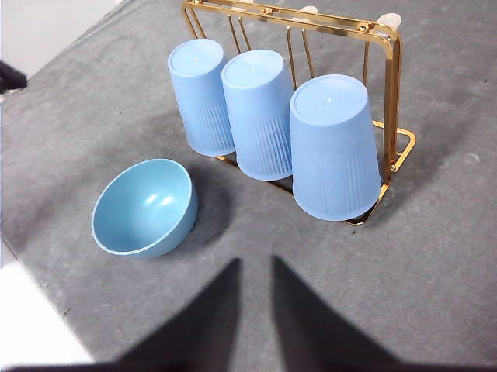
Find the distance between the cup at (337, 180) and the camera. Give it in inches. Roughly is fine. It's about 11 in away.
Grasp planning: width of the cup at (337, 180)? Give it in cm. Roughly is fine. Probably around 6 cm.
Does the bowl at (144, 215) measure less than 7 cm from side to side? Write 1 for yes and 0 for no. 0
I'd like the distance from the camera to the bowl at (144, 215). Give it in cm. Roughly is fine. I'd say 43 cm.
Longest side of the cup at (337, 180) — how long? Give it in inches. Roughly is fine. close to 5 in
